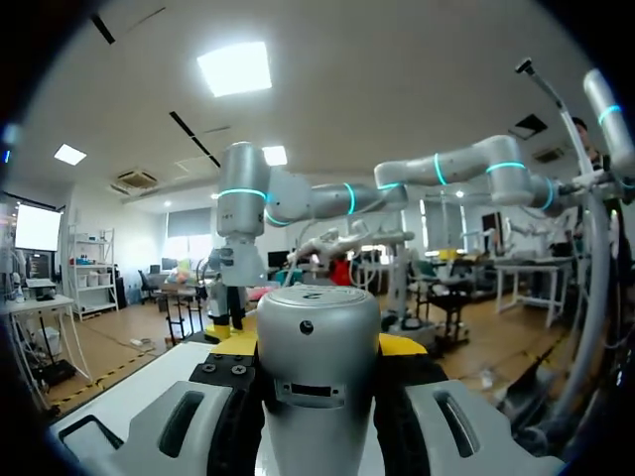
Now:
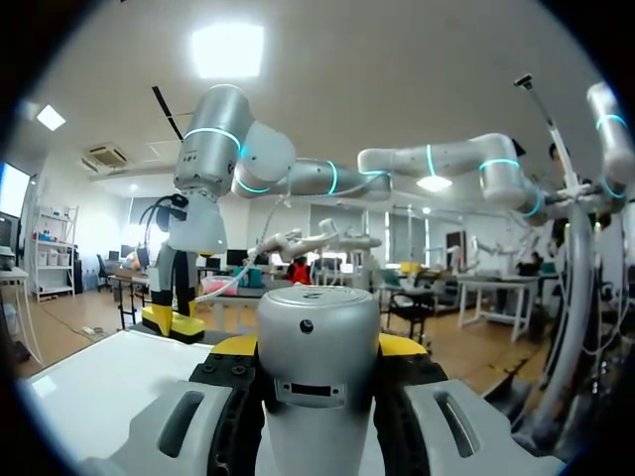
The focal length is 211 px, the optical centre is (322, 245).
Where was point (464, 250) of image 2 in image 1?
[500, 232]
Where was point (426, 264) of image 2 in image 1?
[464, 249]
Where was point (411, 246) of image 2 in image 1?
[447, 233]
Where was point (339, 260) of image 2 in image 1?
[378, 252]
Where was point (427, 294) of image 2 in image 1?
[461, 282]
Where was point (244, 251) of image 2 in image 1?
[284, 254]
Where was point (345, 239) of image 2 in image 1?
[379, 236]
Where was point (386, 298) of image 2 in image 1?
[424, 288]
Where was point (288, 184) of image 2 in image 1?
[311, 212]
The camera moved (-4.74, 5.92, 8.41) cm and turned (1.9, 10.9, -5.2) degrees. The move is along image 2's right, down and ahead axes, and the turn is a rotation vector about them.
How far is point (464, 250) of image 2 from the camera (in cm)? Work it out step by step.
Match in image 1: (500, 232)
Lens distortion: too large to triangulate
Depth: about 447.8 cm
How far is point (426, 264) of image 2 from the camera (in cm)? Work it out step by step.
Match in image 1: (464, 249)
Lens distortion: too large to triangulate
Depth: about 479.9 cm
